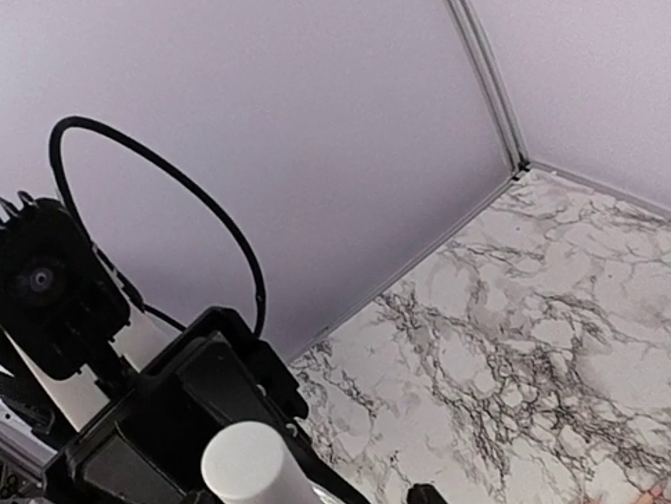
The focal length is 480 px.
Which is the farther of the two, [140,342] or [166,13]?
[166,13]

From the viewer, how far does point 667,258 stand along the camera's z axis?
0.510 metres

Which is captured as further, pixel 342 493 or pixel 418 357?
pixel 418 357

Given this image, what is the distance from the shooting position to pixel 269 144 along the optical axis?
25.53 inches

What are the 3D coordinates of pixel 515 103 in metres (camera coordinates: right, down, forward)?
(0.314, -0.258, 0.764)

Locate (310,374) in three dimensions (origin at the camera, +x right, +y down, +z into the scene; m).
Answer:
(-0.035, 0.178, 0.678)

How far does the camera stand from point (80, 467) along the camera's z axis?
4.97 inches

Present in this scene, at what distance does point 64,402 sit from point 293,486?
11.3 cm

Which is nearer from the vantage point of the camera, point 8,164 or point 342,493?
point 342,493

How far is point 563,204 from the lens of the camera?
2.232 ft

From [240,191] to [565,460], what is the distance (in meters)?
0.525

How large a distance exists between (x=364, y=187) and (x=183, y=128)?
28.9 cm

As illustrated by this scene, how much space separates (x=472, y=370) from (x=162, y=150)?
1.578 feet

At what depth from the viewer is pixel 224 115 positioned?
60.8cm

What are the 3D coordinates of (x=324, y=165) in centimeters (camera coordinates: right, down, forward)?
(-1.6, -12.7, 69.3)

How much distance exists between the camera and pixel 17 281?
0.108 m

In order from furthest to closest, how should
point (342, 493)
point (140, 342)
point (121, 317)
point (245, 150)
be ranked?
1. point (245, 150)
2. point (140, 342)
3. point (121, 317)
4. point (342, 493)

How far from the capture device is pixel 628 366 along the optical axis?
1.457 feet

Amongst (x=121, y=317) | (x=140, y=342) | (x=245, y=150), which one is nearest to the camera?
(x=121, y=317)

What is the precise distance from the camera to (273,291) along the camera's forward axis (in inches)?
28.57

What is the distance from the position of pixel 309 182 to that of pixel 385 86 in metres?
0.188

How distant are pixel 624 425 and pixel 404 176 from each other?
0.497m

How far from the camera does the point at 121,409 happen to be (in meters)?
0.147
